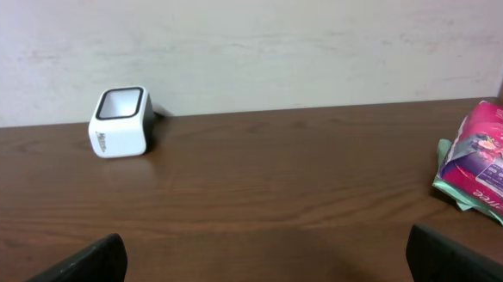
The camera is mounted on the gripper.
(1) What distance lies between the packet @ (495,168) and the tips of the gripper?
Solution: 29.8 cm.
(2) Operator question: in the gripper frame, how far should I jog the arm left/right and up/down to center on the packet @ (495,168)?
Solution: Right by 23.4 cm, then down by 5.7 cm.
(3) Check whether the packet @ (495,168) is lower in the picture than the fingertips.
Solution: No.
